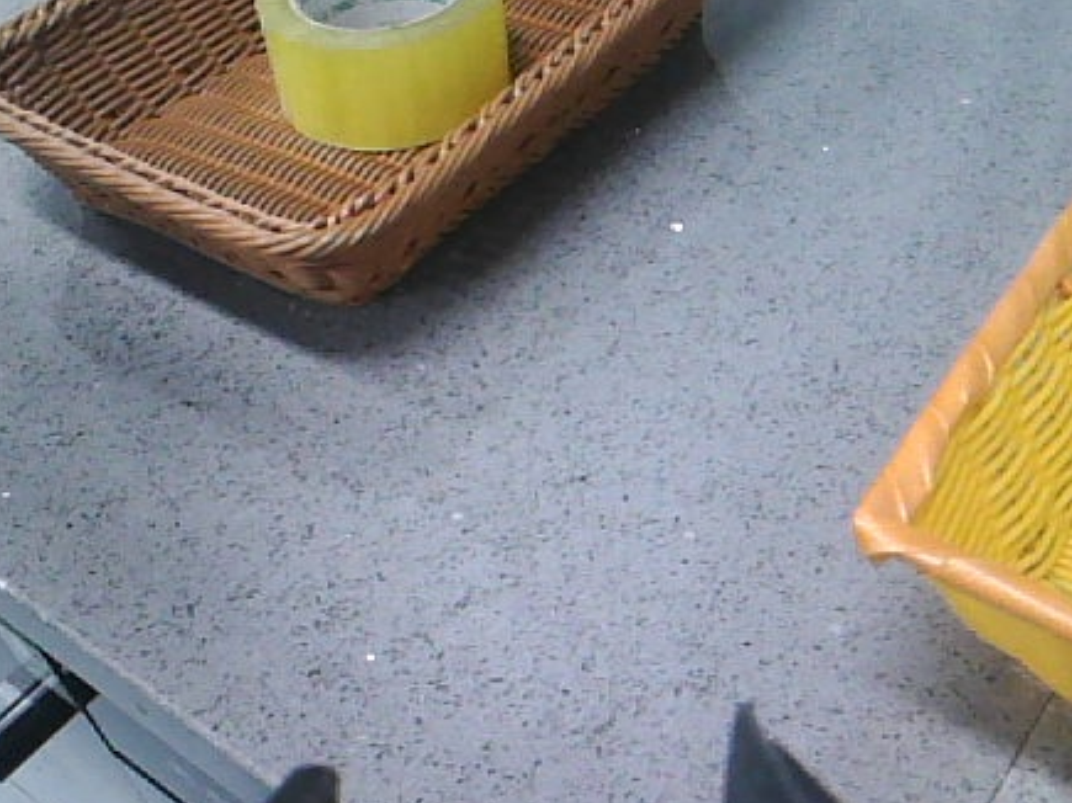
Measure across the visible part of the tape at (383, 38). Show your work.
True size: about 10.3 cm
Edges: (269, 50), (506, 50)
Size in the image = 506 - 269 = 237 px
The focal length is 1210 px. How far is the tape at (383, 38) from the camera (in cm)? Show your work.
Depth = focal length * true size / size in the image = 1210 * 10.3 / 237 = 52.6 cm
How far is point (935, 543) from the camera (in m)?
0.29
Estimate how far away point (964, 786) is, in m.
0.34
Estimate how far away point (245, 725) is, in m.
0.37
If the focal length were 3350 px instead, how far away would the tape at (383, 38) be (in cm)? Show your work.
Depth = focal length * true size / size in the image = 3350 * 10.3 / 237 = 145.6 cm
